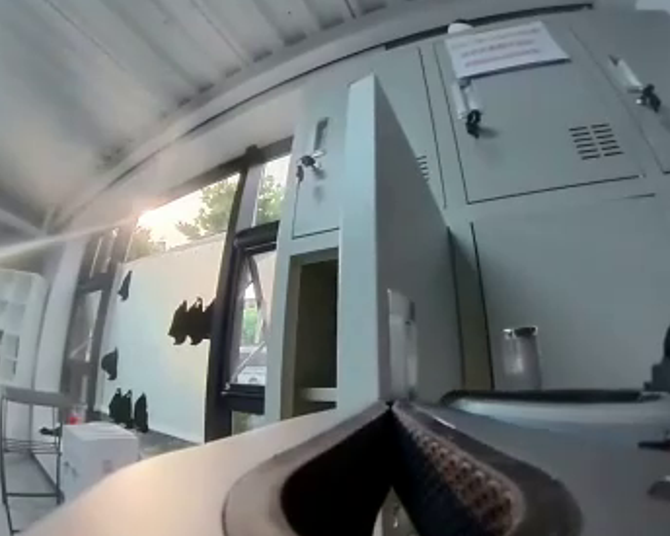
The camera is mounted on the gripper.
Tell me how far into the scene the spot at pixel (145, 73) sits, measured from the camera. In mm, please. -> 1636 millimeters
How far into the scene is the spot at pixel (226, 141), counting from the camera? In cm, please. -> 191 centimeters
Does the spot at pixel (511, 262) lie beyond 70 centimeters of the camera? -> no
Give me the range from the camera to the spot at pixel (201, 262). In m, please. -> 1.94 meters
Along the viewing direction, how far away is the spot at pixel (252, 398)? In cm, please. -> 132 centimeters
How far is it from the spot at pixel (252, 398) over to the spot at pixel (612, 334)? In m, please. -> 1.39 meters
